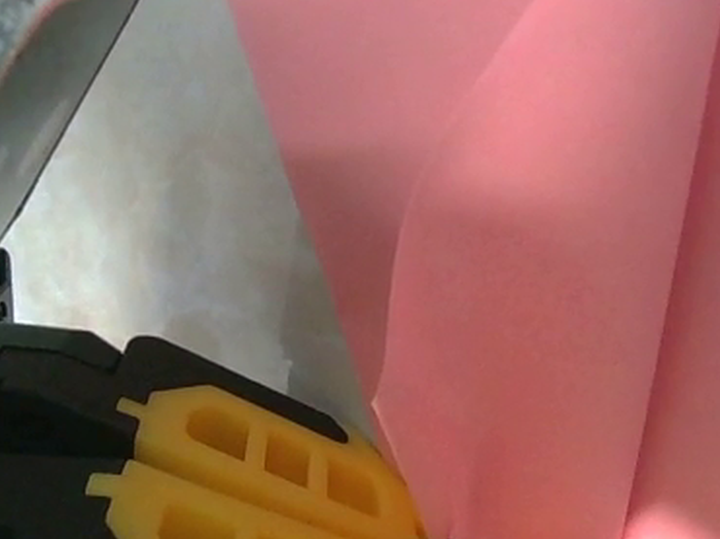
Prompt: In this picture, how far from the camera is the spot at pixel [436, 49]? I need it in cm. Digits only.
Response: 11.1

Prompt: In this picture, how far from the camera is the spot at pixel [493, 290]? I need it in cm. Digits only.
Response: 10.9

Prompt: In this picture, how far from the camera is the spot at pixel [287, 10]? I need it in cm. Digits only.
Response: 13.0

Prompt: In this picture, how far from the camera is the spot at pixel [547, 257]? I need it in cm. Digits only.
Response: 10.3

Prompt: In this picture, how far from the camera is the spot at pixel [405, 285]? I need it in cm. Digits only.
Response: 12.0

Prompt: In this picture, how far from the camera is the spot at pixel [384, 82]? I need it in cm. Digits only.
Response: 11.8

